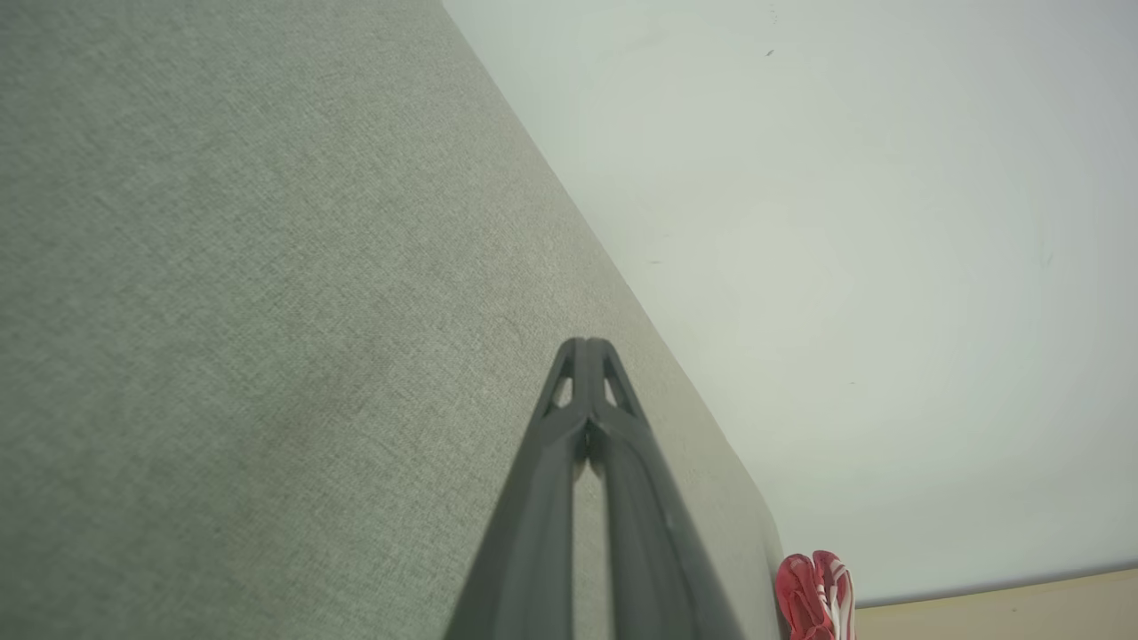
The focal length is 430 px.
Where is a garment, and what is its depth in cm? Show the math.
Location: (814, 595)
Opposite edges: (777, 597), (853, 594)
Size in pixels = sqrt((853 - 777)^2 + (597 - 594)^2) = 76 px
Actual size ≈ 8.4 cm
Distance = focal length * actual size / size in pixels = 430 * 8.4 / 76 = 47.5 cm
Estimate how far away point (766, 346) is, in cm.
72.2
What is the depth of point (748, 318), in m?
0.69
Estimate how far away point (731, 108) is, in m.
0.53
